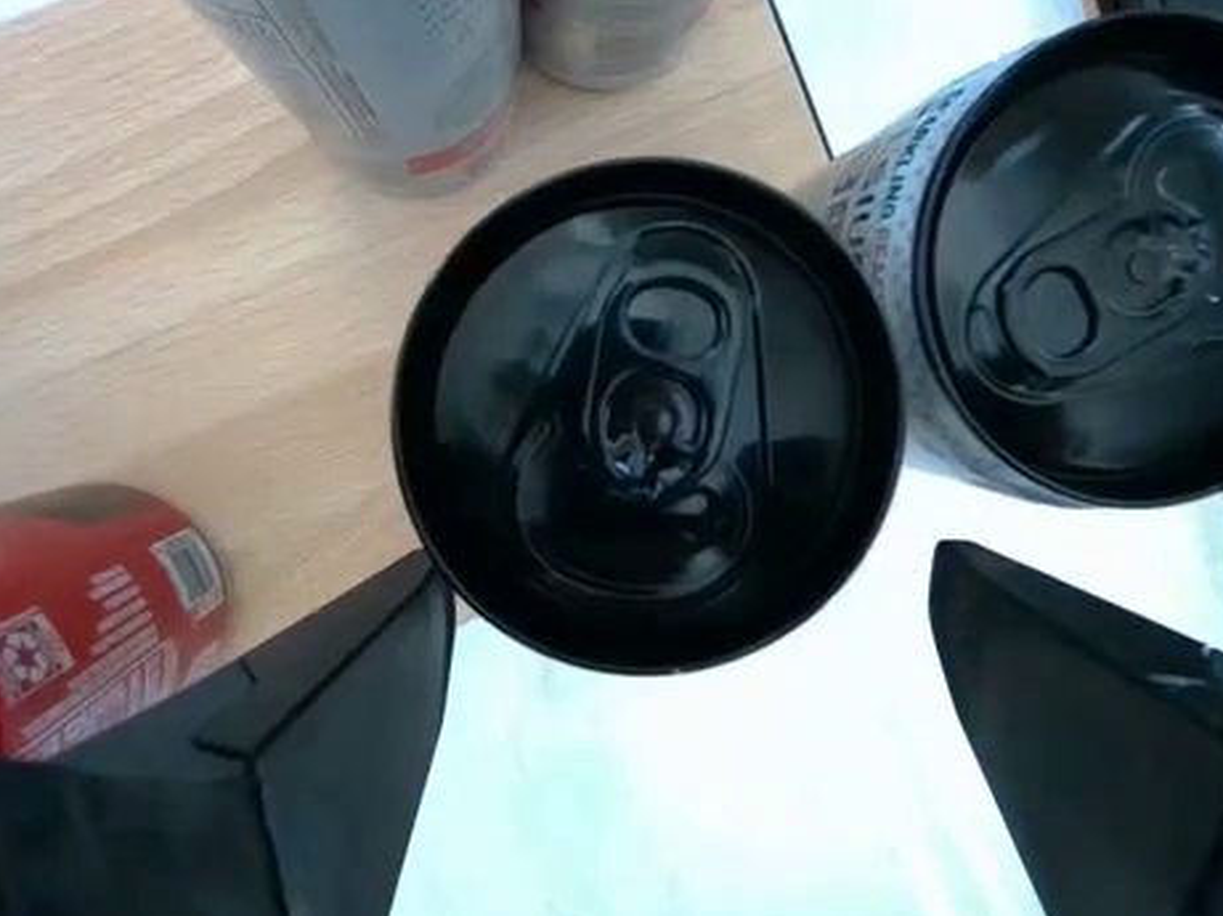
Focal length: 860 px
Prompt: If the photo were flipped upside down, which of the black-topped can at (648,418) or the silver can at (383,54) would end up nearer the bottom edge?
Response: The silver can

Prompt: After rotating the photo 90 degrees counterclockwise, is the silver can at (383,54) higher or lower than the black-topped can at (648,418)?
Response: Lower

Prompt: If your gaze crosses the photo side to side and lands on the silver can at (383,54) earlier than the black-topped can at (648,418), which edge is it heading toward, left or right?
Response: Right

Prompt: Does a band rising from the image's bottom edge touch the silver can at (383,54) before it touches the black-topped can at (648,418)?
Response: No

